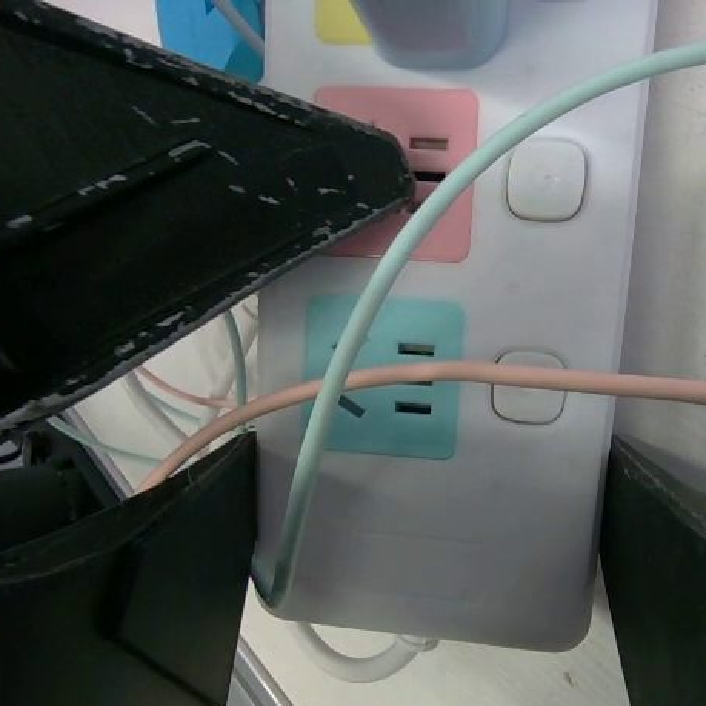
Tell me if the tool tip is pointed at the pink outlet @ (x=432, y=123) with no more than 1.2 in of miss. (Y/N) N
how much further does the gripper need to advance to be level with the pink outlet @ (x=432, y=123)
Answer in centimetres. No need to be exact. 3 cm
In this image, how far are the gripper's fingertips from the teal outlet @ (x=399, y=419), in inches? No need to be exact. 1 in
